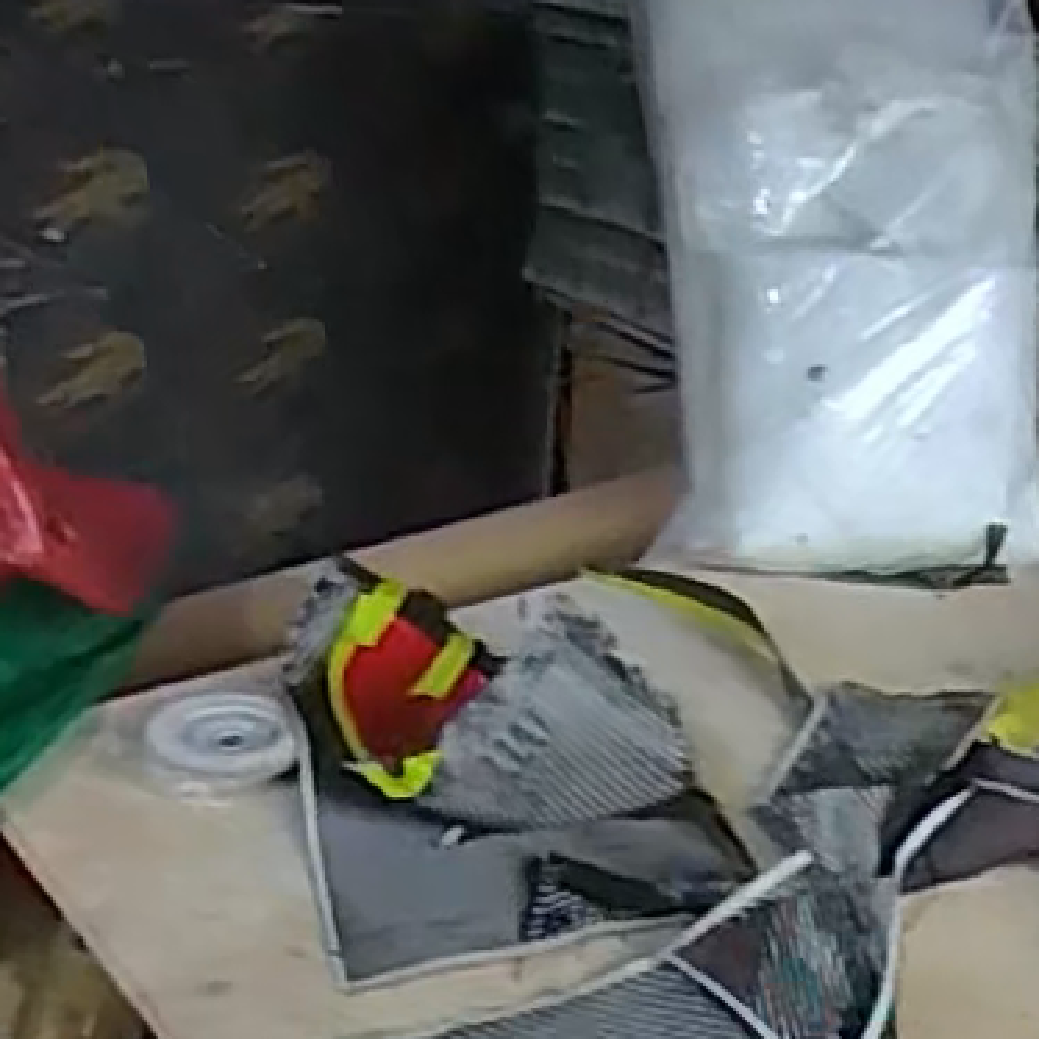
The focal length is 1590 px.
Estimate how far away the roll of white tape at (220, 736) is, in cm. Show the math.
Edge pixels: (146, 750), (295, 733)
Physical size ≈ 9.0 cm
Apparent size = √((295 - 146)² + (750 - 733)²) = 150 px
Depth = focal length × physical size / apparent size = 1590 × 9.0 / 150 = 95.4 cm
